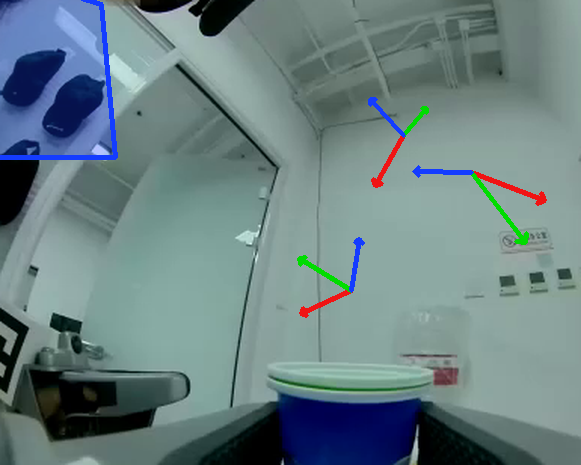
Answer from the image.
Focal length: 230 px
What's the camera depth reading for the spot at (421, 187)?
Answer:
1.19 meters
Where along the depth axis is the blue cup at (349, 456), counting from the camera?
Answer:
0.06 meters
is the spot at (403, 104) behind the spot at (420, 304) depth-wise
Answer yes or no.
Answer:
Yes
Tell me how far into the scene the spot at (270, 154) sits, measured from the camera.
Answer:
1.58 meters
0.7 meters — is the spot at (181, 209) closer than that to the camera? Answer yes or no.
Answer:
No
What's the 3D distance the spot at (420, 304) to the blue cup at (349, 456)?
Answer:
1.00 meters
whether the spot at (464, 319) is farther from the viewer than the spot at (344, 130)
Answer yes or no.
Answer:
No
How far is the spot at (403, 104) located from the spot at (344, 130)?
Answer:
0.54 meters
